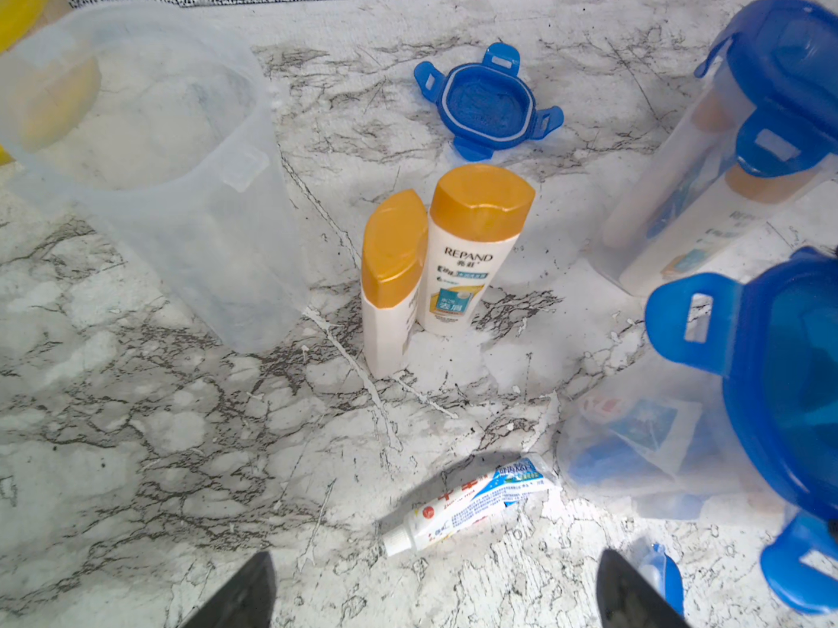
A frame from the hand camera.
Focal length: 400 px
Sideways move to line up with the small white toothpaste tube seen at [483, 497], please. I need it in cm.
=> Roughly 3.1 cm to the right for the small white toothpaste tube seen at [483, 497].
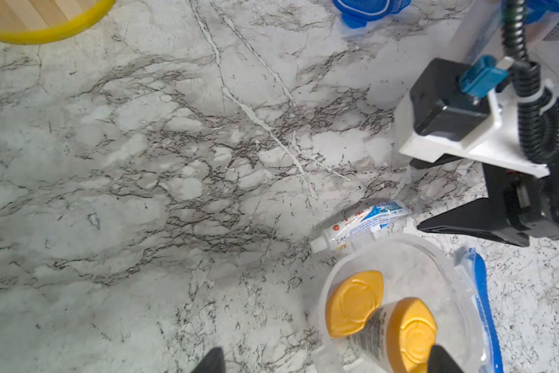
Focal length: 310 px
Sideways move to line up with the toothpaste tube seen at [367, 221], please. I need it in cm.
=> Roughly 4.5 cm to the right for the toothpaste tube seen at [367, 221].
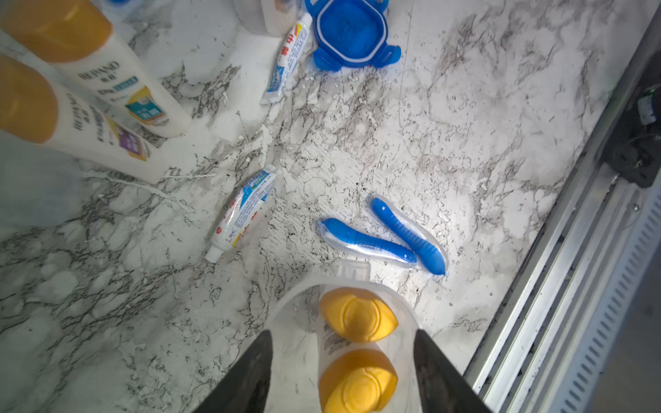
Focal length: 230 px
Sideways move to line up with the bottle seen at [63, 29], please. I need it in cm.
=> Roughly 14.2 cm to the left for the bottle seen at [63, 29].
